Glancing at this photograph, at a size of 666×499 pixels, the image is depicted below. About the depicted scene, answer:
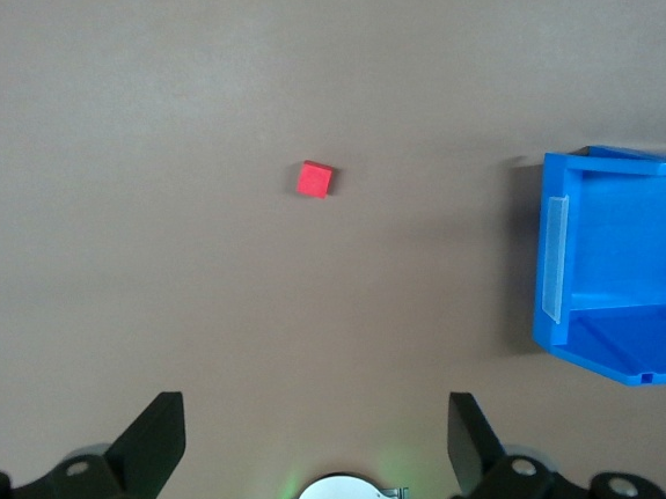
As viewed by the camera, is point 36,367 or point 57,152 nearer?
point 57,152

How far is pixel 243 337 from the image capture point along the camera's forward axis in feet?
2.03

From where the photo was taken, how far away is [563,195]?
0.49m

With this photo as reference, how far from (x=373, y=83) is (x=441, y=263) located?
0.778ft

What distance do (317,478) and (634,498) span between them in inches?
26.37

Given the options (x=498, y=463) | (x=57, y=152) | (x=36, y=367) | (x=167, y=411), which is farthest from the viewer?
(x=36, y=367)

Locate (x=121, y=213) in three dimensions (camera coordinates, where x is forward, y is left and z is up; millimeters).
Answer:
(573, 268, 45)

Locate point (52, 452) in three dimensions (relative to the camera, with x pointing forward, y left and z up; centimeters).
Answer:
(68.4, 42.4, -30.7)

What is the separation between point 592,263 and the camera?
57.4 centimetres

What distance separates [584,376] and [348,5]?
577 millimetres

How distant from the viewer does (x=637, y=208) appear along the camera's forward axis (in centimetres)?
55.1

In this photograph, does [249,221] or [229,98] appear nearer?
[229,98]

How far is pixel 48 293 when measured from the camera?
1.993 feet

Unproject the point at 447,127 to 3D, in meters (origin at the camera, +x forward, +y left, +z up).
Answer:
(0.531, -0.137, 0.145)

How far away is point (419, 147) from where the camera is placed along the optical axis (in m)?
0.54

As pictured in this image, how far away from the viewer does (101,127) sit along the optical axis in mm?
545

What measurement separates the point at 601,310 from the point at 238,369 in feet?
1.66

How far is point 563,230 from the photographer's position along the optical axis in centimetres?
49.6

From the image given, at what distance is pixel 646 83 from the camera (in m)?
0.51

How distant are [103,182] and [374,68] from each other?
358mm

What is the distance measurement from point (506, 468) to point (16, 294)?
2.253 feet

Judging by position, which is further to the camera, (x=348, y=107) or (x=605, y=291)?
(x=605, y=291)

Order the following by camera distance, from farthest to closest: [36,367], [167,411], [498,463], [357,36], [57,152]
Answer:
[36,367]
[57,152]
[357,36]
[167,411]
[498,463]
